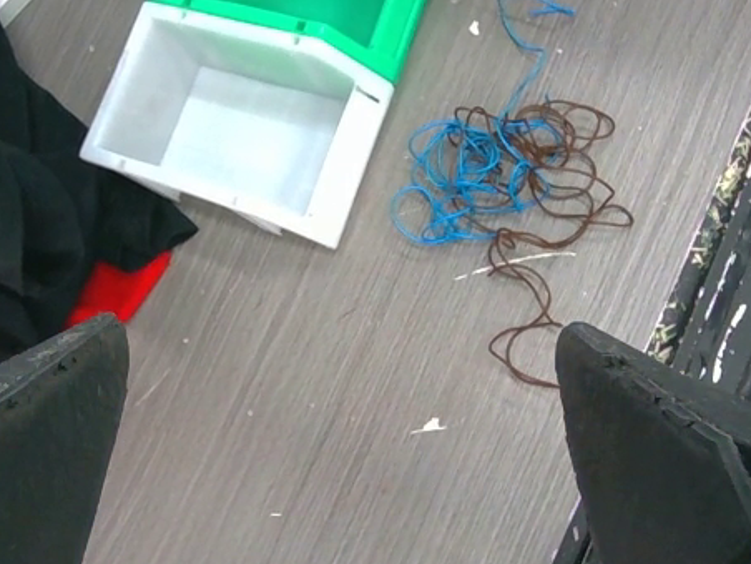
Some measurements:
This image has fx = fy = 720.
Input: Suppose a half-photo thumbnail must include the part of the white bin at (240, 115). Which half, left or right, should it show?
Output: left
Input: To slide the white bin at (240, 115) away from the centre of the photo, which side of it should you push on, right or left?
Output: right
